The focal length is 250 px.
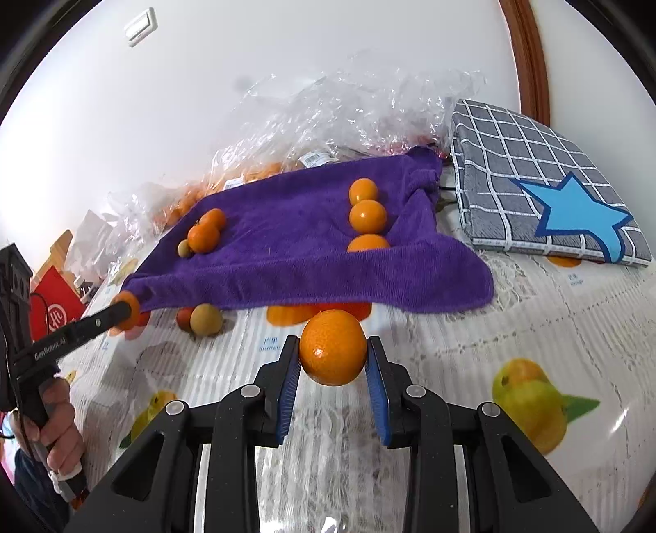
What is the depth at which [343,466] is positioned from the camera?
101mm

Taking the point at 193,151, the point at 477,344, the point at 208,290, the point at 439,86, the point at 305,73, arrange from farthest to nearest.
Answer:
the point at 193,151 → the point at 305,73 → the point at 439,86 → the point at 208,290 → the point at 477,344

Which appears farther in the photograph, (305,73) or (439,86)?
(305,73)

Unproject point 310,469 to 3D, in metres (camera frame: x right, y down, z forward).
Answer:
(-0.011, 0.098, 0.103)

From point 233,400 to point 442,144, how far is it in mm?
360

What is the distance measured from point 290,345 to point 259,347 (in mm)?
77

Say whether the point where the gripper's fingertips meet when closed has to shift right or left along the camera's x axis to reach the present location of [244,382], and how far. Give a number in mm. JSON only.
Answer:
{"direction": "left", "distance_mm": 61}

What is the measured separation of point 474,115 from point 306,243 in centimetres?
32.1

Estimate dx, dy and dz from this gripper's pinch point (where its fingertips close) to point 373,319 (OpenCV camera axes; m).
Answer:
(0.026, -0.009, 0.040)

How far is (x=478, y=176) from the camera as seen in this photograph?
231 mm

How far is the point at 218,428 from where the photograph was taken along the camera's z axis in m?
0.057

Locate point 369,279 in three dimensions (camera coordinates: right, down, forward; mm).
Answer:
(24, 0, 168)

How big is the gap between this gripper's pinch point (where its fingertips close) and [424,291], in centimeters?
6.7

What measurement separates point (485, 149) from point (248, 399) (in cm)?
34.3

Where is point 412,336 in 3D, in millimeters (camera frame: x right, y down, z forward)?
(50, 36, 151)

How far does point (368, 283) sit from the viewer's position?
0.555 feet

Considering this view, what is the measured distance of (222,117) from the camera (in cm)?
41.5

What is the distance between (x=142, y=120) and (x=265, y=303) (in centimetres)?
59.8

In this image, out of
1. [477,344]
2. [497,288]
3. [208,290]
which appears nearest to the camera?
[477,344]

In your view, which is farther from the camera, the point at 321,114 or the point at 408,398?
the point at 321,114

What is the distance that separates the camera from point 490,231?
6.73 inches

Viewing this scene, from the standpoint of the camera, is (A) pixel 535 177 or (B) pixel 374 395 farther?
(A) pixel 535 177

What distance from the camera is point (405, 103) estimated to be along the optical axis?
0.278 m

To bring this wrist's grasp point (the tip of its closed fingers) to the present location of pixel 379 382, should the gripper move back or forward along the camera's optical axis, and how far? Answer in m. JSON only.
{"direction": "back", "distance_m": 0.044}

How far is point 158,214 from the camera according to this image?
0.390 metres

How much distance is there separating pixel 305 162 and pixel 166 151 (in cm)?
38.6

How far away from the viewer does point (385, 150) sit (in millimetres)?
337
